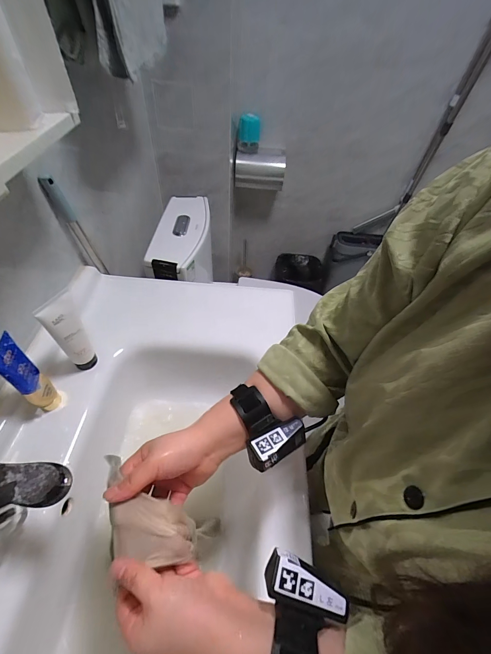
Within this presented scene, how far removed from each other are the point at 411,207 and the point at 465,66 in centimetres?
141.4

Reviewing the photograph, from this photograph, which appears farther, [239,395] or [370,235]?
[370,235]

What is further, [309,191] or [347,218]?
[347,218]

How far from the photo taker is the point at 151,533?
12.09 inches

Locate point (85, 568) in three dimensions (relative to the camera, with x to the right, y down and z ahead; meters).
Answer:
(-0.242, 0.365, 0.456)

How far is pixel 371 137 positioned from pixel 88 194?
1.122 meters

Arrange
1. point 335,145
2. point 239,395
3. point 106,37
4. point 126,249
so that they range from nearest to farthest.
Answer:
point 239,395, point 106,37, point 126,249, point 335,145

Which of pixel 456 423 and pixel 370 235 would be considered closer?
pixel 456 423

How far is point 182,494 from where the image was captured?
0.362 meters

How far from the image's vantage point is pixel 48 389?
477mm

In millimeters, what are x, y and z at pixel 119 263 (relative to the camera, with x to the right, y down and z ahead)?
(-428, -215, 1021)

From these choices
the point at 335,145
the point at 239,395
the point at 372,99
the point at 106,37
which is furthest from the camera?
the point at 335,145

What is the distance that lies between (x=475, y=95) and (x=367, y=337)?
141.4 centimetres

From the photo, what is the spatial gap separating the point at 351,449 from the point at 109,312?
0.544 metres

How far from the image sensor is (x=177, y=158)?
3.456 ft

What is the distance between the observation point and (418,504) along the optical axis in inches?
9.19

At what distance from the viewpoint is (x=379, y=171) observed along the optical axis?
4.521 ft

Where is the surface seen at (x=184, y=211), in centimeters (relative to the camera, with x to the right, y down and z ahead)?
(-19.3, -36.7, 95.3)

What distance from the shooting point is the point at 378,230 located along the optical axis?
1513mm

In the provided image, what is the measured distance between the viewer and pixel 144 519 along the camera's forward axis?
31.5cm

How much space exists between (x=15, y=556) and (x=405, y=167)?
1765mm

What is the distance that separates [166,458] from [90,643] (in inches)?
13.27

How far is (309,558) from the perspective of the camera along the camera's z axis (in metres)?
0.381
